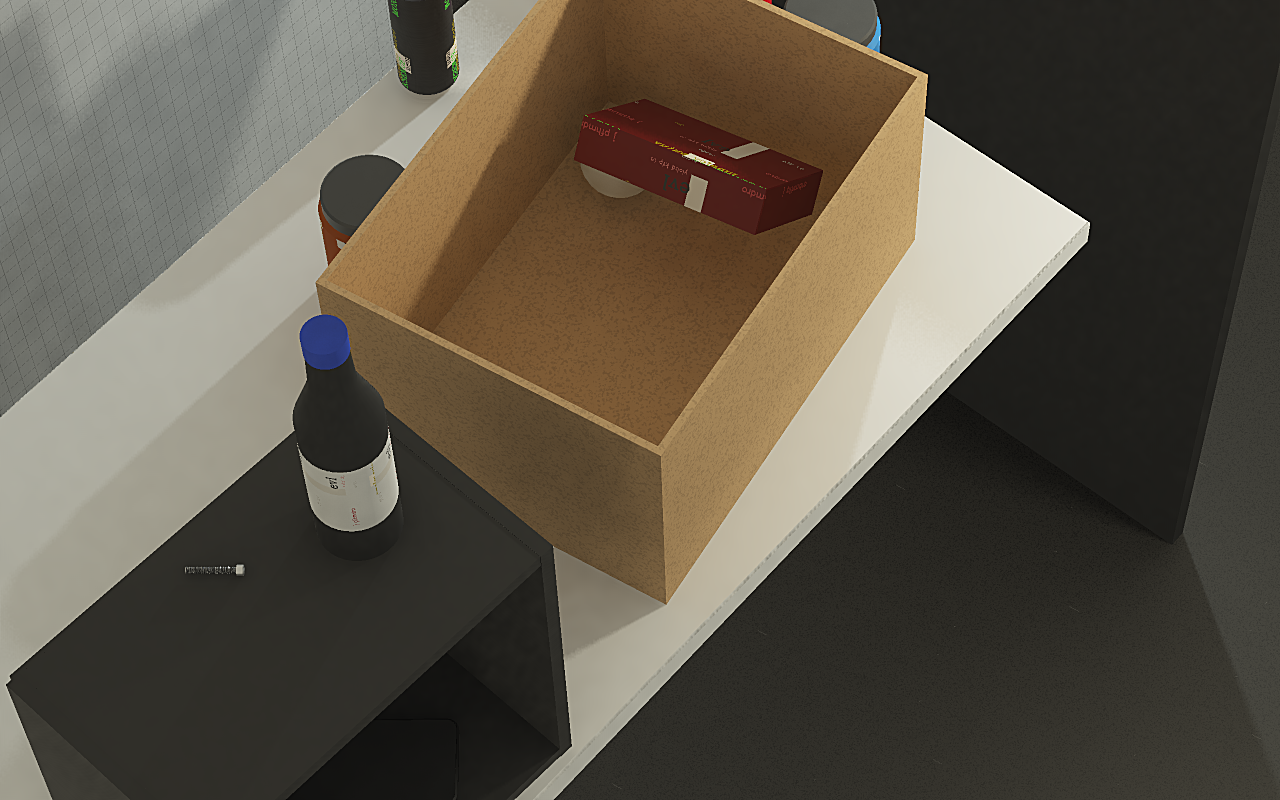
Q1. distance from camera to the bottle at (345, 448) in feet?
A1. 6.9 ft

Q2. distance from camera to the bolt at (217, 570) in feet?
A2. 7.2 ft

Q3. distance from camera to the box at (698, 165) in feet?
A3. 8.4 ft

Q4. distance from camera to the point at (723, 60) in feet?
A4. 8.7 ft

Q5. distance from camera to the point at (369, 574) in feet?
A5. 7.2 ft

